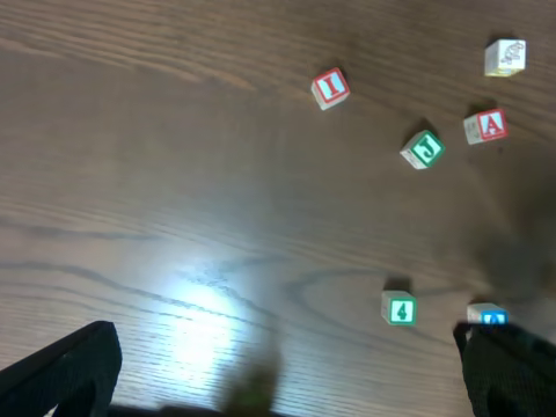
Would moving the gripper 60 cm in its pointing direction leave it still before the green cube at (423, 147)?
No.
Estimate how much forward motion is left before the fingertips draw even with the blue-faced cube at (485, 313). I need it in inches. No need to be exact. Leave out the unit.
10
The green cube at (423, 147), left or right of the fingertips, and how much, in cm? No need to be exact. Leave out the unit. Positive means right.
14
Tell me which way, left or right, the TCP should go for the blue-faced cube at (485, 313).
right
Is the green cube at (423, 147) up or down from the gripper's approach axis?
down
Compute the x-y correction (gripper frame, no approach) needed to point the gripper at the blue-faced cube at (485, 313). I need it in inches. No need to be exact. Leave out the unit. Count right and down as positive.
[9, 8]
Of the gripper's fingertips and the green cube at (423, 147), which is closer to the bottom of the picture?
The gripper's fingertips.
